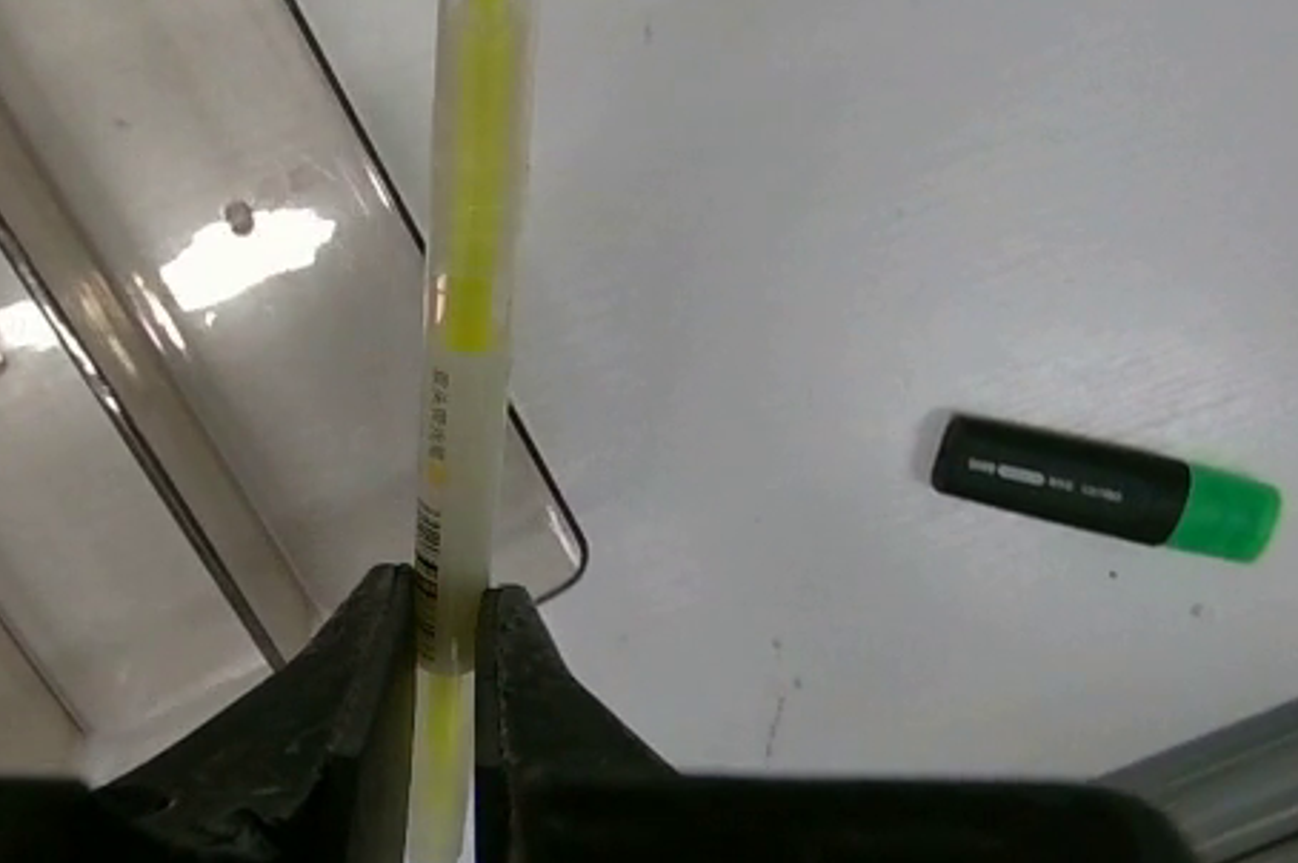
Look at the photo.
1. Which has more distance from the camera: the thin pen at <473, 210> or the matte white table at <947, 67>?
The matte white table
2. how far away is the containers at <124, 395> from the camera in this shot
~31 centimetres
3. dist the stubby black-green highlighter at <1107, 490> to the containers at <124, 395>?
~28 centimetres
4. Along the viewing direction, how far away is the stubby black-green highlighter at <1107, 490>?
~33 centimetres
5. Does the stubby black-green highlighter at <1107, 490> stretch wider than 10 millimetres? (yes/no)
Yes
